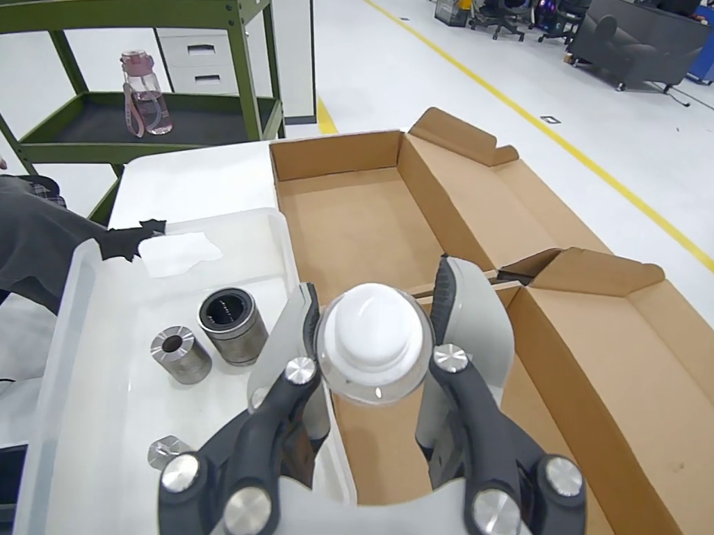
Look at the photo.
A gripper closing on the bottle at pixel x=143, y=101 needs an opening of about 9.9cm.
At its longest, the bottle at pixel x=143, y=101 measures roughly 21.6cm.
